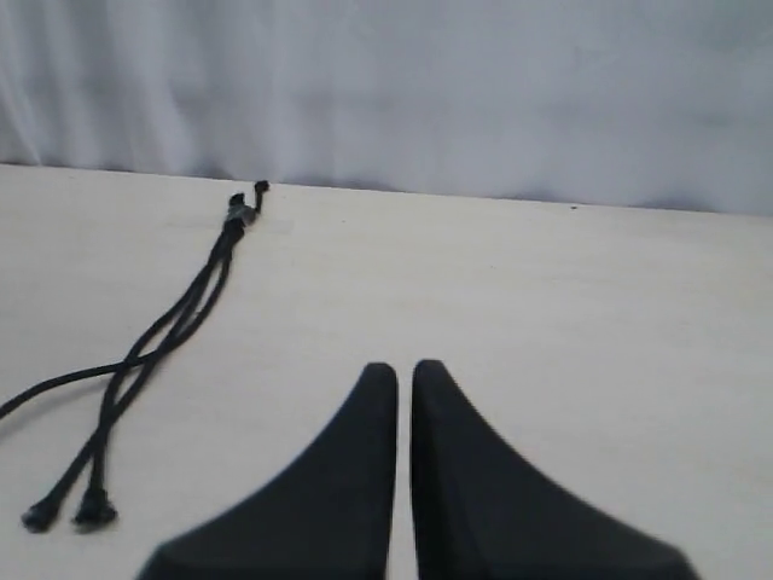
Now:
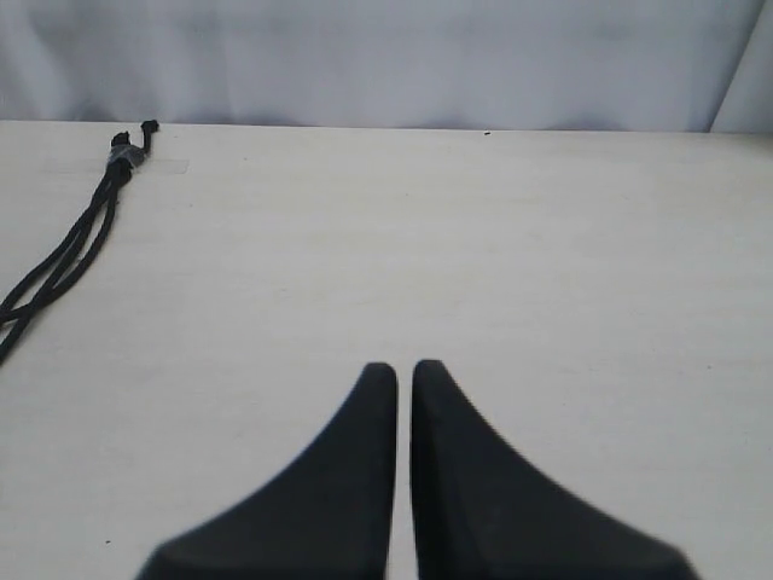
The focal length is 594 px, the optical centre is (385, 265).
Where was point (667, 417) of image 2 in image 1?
[745, 527]
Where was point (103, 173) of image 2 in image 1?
[220, 231]
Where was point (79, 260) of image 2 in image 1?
[197, 312]
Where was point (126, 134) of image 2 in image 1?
[241, 195]
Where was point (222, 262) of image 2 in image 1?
[320, 324]
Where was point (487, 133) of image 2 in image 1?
[574, 207]
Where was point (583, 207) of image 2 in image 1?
[671, 293]
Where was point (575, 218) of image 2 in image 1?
[662, 305]
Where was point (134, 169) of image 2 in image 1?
[246, 227]
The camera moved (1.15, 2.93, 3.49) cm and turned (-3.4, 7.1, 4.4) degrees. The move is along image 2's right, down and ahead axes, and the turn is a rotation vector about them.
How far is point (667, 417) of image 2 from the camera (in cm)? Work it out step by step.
In image 1: (745, 527)
Lens distortion: small
Corrected for the turn = (745, 527) rotated by (3.4, -7.1, -4.4) degrees = (660, 448)
Parallax in y = 448 − 417 = 31 px
Pixels from centre = 448 − 265 = 183 px
Depth = (focal length × move down − pixels from centre × move ahead) ÷ parallax = (594 × 2.93 − 183 × 3.49) ÷ 31 = (1740.42 − 638.67) ÷ 31 = 1101.75 ÷ 31 = 35.5 cm
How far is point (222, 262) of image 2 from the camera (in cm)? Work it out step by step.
In image 1: (320, 324)
Lens distortion: small
Corrected for the turn = (320, 324) rotated by (3.4, -7.1, -4.4) degrees = (248, 297)
Parallax in y = 297 − 262 = 35 px
Pixels from centre = 297 − 265 = 32 px
Depth = (focal length × move down − pixels from centre × move ahead) ÷ parallax = (594 × 2.93 − 32 × 3.49) ÷ 35 = (1740.42 − 111.68) ÷ 35 = 1628.74 ÷ 35 = 46.5 cm
